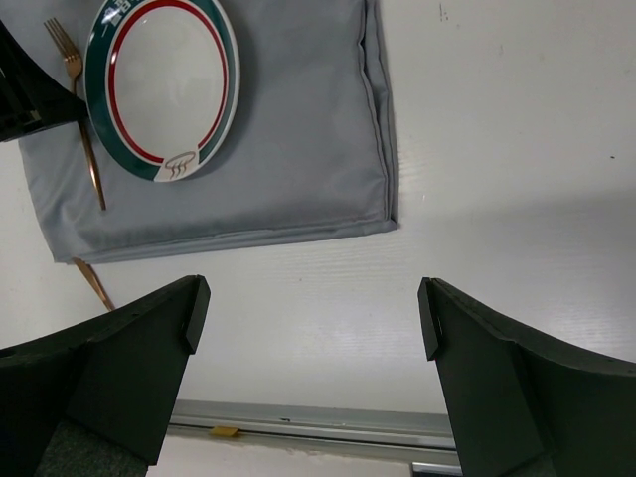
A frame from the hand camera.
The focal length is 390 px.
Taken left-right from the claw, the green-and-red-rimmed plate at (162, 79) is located 16.7cm left.
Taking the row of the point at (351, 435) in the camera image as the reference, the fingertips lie above it.
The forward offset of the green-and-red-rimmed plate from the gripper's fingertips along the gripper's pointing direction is 30.0cm.
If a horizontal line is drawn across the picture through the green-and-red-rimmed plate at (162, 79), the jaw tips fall below it.
